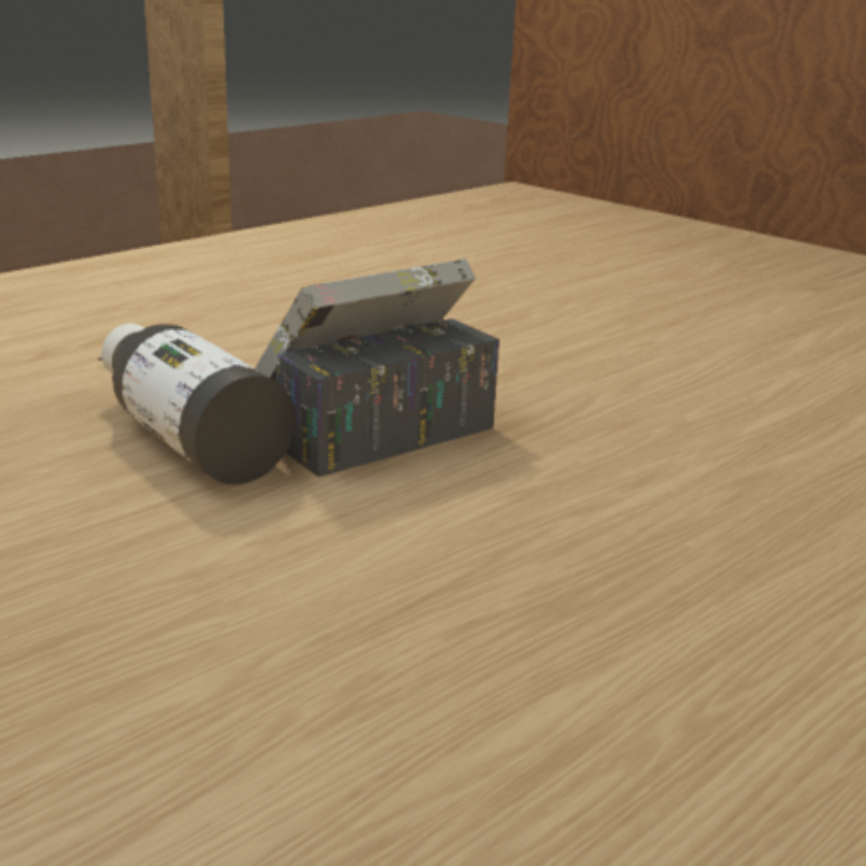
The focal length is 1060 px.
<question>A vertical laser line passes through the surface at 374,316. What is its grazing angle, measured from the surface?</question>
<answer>41°</answer>
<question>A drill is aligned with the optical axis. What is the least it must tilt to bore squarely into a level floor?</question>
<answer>66°</answer>
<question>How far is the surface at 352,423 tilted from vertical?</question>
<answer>0°</answer>
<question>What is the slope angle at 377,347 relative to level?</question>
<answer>0°</answer>
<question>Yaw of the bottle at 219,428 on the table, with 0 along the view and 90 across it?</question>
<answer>40°</answer>
